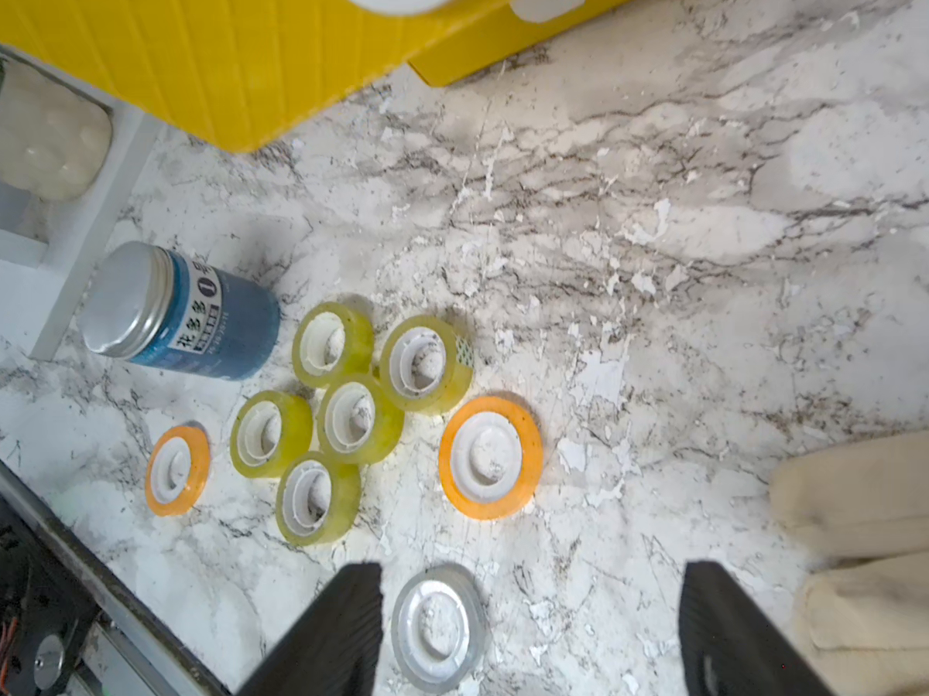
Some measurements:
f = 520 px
Query: Would the gripper still be short of the blue jar after advancing 120mm in the direction it points? True or false?
Result: true
Query: left or right of the gripper, the blue jar?
Result: left
